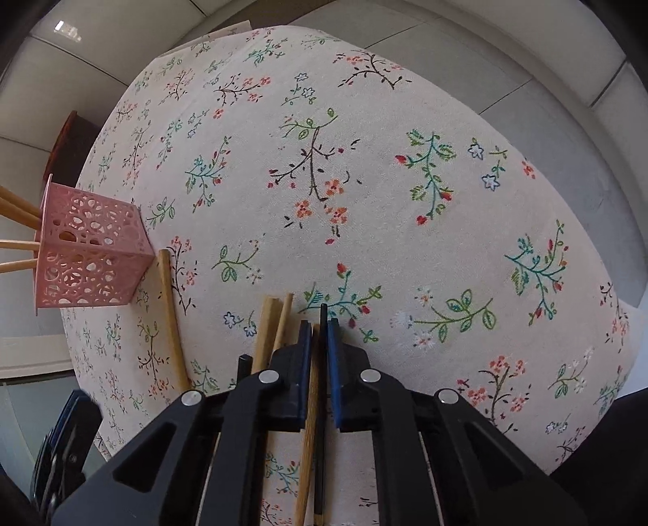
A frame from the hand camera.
closer to camera (the spot at (501, 215) vs the spot at (335, 388)): The spot at (335, 388).
the spot at (426, 304) observed depth: 11.2 cm.
depth to the spot at (364, 370): 8.0 cm.
nearer of the spot at (495, 325) and the spot at (276, 148): The spot at (495, 325).
3D dist the spot at (276, 148) to the spot at (364, 370): 13.3 cm.
the spot at (216, 192) distance from lens: 15.4 cm.
3D dist the spot at (501, 215) to the spot at (495, 325): 5.6 cm.
